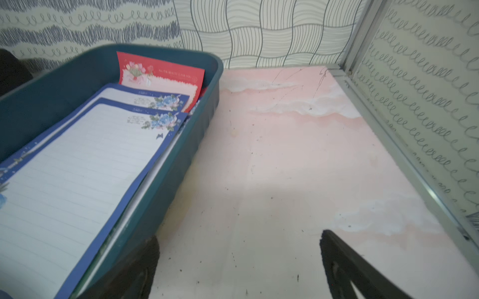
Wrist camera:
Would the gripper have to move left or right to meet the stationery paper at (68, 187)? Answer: Left.
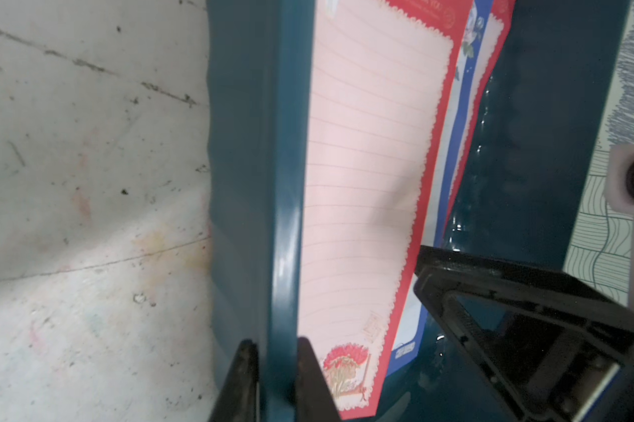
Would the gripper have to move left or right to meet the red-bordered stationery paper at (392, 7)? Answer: Right.
